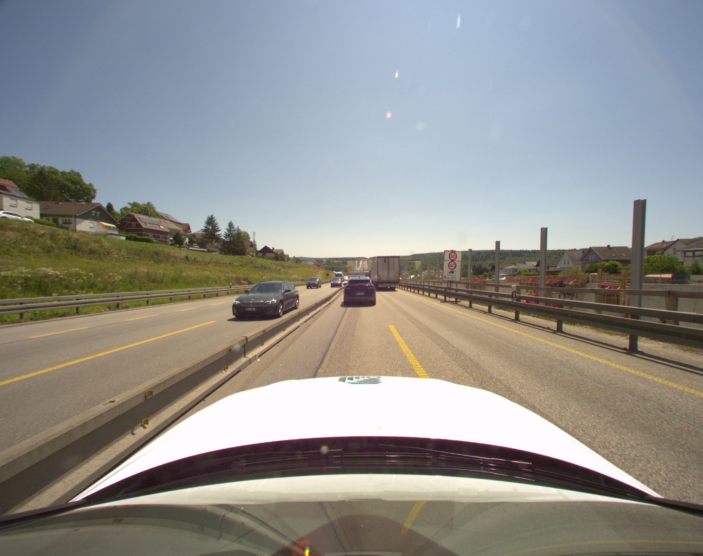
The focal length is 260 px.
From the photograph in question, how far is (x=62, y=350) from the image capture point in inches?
237

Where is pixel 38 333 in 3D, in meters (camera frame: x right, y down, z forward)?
(-9.74, 1.72, 8.07)

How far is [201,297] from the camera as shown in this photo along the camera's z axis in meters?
21.6

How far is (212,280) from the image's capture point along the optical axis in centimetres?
3228

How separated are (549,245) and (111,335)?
1927 centimetres

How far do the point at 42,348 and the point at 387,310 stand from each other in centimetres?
1063

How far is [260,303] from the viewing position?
10804mm

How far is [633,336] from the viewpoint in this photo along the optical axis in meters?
5.49

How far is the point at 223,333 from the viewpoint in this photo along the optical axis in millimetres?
7464

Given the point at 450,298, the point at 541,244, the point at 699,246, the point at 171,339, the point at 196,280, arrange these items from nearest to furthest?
the point at 171,339, the point at 541,244, the point at 450,298, the point at 196,280, the point at 699,246

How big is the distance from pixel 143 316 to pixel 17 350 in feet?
18.8

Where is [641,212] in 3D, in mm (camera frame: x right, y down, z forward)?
(10530, -2323, 9720)

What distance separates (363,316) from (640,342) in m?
7.60

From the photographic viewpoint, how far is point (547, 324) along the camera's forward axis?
837 cm

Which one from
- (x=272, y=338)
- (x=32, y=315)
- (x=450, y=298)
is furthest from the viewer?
(x=450, y=298)

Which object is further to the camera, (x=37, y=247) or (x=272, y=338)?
(x=37, y=247)

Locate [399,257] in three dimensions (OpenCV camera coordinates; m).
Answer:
(5.00, -2.18, 30.23)

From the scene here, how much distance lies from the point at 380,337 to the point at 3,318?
47.6 feet

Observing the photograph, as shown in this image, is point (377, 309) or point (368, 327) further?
point (377, 309)

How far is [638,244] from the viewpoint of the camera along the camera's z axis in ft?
32.0

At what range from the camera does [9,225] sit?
1184 inches

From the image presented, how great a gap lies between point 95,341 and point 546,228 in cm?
1956

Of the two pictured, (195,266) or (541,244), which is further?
(195,266)
